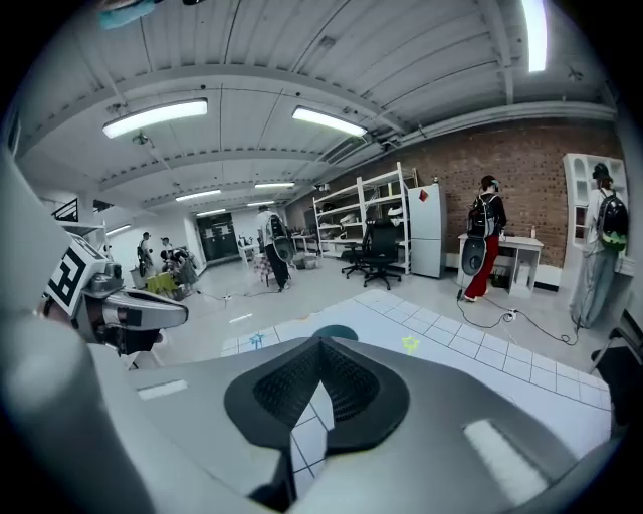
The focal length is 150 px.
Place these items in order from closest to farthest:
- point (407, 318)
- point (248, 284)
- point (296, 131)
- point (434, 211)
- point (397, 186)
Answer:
point (407, 318) < point (434, 211) < point (296, 131) < point (397, 186) < point (248, 284)

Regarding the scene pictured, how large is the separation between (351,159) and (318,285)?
297.2 cm

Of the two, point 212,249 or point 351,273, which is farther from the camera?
point 212,249

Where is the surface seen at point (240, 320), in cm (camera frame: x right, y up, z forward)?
(-115.7, -84.5, 195.1)

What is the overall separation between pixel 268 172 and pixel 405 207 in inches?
143.98

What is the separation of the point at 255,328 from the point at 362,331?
1773 millimetres

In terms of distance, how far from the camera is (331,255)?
15.914 feet

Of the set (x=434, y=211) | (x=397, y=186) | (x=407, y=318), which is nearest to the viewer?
(x=407, y=318)

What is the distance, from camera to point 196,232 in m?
5.05

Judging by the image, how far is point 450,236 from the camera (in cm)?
218.9

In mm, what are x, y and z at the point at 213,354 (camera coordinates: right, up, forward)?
(-1189, -1026, 1310)

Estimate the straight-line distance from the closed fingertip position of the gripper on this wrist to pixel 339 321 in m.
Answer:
0.37

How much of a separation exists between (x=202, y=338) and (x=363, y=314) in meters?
2.20

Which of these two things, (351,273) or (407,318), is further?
(351,273)

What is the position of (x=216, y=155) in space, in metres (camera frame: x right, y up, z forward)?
(-1.990, 2.031, 2.189)

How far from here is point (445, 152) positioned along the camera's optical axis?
1.82 metres

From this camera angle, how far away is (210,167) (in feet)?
8.66

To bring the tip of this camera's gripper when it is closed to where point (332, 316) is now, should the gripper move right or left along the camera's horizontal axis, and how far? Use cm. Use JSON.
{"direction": "right", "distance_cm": 4.1}

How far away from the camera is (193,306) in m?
2.49

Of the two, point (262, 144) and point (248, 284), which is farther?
point (248, 284)

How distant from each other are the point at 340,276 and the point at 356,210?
2001mm

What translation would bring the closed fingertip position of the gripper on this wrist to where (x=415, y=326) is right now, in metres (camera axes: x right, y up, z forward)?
(0.261, -0.123, 0.248)

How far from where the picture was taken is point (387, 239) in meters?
2.50

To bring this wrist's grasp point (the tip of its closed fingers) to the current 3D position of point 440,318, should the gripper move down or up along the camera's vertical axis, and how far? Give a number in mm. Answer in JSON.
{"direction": "down", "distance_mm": 109}

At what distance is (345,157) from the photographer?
3.00 m

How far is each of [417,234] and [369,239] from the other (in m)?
0.89

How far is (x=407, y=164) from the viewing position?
2490 mm
